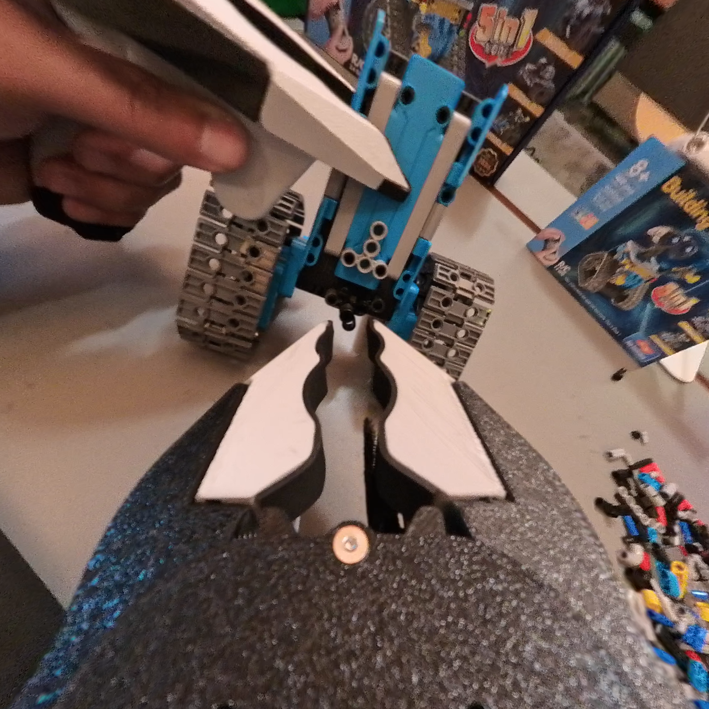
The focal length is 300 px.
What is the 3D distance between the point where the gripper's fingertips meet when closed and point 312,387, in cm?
6.2

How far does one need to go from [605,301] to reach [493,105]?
0.31m

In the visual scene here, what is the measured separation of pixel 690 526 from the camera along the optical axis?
0.793 ft

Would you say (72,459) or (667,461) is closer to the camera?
(72,459)

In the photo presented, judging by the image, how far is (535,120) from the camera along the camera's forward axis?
319mm

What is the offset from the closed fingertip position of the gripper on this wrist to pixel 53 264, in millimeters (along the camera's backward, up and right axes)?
(-20, 37, -173)

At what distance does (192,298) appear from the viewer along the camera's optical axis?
0.467 ft

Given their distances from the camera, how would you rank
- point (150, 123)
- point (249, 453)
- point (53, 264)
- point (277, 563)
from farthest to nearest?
1. point (53, 264)
2. point (150, 123)
3. point (249, 453)
4. point (277, 563)

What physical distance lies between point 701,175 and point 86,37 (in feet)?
1.34

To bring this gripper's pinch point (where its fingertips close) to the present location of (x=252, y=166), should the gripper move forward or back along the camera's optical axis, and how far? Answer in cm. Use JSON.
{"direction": "back", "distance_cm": 3.7}

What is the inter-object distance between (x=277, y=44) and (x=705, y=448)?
1.589 feet

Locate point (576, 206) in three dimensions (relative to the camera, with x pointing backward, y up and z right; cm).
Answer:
(-31.2, 15.5, 23.3)

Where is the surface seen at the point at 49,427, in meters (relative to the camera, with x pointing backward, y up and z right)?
(-0.140, -0.034, -0.144)

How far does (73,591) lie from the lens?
120 mm

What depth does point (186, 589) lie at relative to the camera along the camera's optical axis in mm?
46

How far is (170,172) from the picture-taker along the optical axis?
0.436ft

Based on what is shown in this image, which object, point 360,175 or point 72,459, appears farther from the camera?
point 72,459

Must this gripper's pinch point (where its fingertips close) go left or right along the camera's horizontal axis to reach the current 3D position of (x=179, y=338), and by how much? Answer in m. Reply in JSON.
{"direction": "left", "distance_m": 0.104}

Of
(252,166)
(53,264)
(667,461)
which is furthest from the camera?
(667,461)

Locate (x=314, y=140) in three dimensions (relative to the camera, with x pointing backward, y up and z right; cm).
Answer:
(-10.2, 7.4, -1.4)

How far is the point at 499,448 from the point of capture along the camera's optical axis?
0.240ft

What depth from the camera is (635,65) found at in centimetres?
26.8

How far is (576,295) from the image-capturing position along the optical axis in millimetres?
340

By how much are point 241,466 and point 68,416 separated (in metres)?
0.14

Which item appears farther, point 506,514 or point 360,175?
point 360,175

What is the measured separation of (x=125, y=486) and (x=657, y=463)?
16.05 inches

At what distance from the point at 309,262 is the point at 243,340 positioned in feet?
0.17
